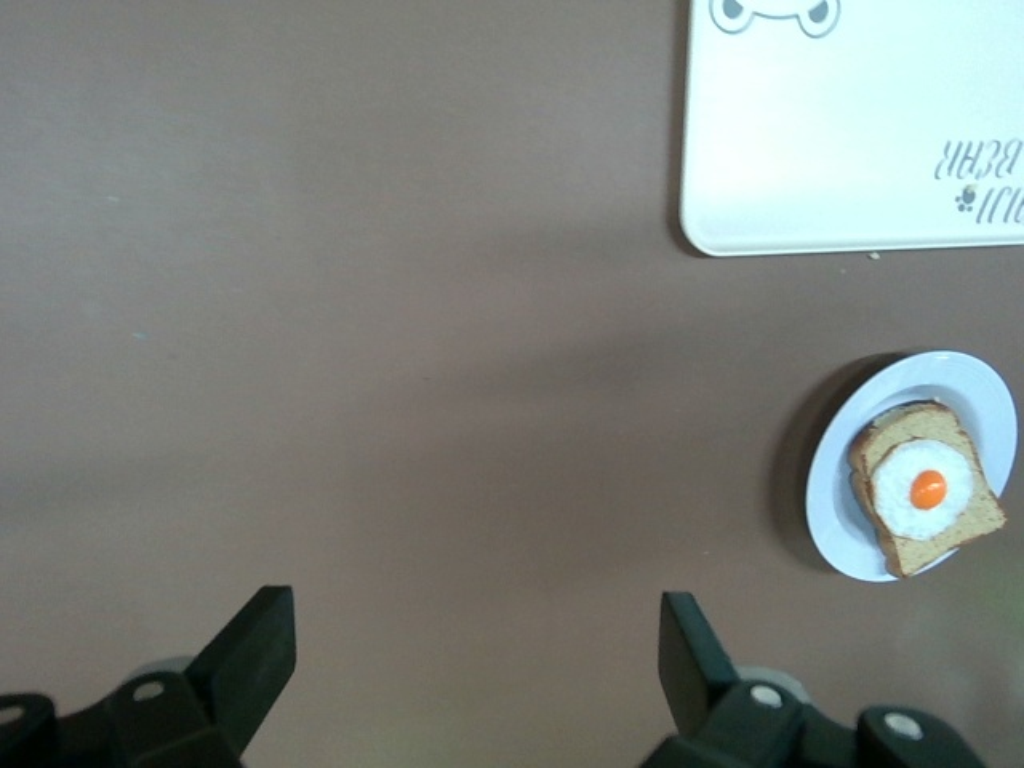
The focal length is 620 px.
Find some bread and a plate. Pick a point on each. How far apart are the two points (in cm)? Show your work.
Bread: pixel (922, 420), depth: about 54.3 cm
Plate: pixel (954, 380), depth: about 53.3 cm
Difference in the image plane: about 4.1 cm
Depth difference = 54.3 - 53.3 = 1.0 cm
Straight-line distance = sqrt(difference in the image plane^2 + depth difference^2) = sqrt(4.1^2 + 1.0^2) = 4.2 cm
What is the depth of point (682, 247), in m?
0.473
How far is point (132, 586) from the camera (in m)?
0.444
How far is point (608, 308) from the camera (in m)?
0.473
